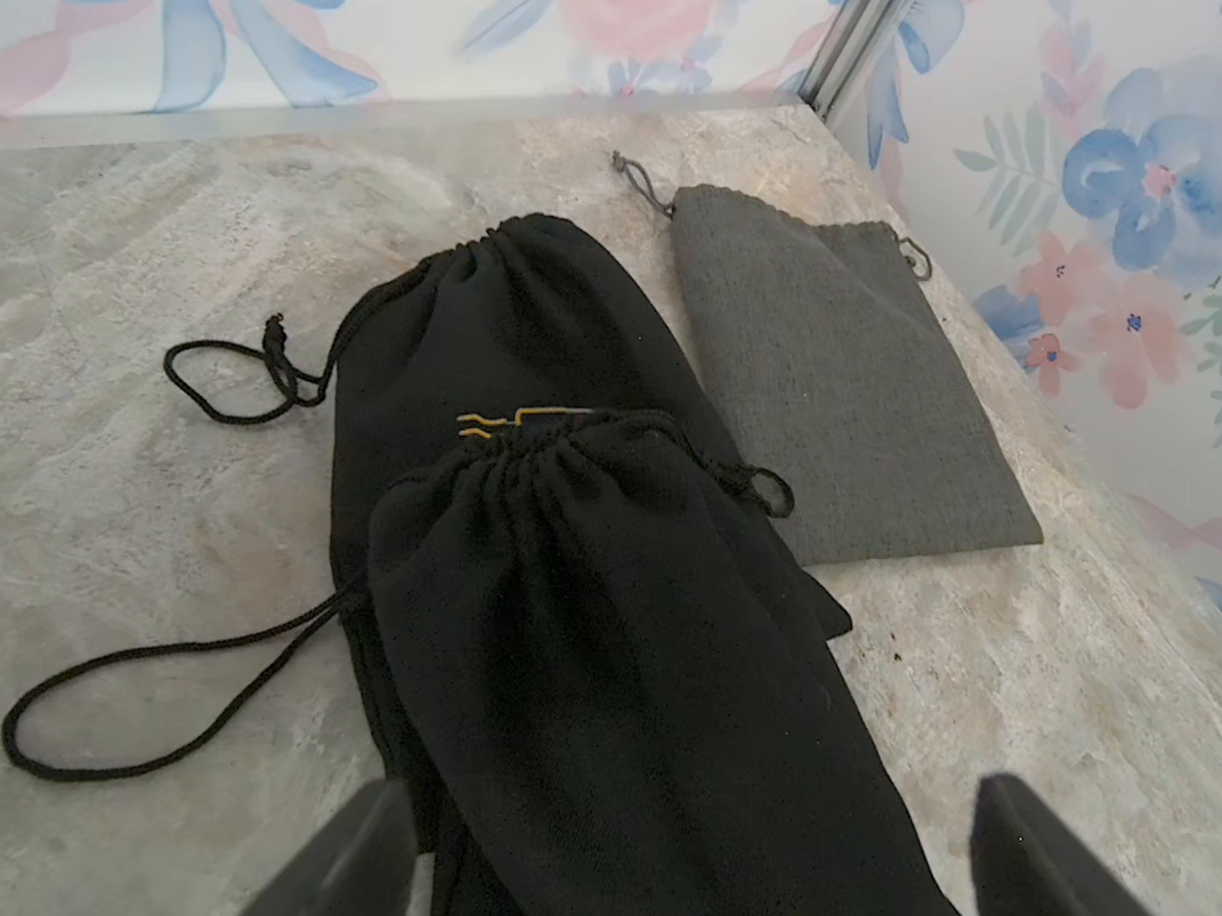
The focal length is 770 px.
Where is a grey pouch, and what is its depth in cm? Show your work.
Location: (828, 386)
Edge pixels: (753, 197), (918, 555)
Apparent size = sqrt((918 - 753)**2 + (555 - 197)**2) = 394 px
True size ~ 23.8 cm
Distance = focal length * true size / apparent size = 770 * 23.8 / 394 = 46.5 cm
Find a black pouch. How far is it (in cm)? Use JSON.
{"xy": [623, 682], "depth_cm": 21.6}
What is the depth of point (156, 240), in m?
0.358
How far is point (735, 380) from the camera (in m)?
0.426
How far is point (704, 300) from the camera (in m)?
0.455
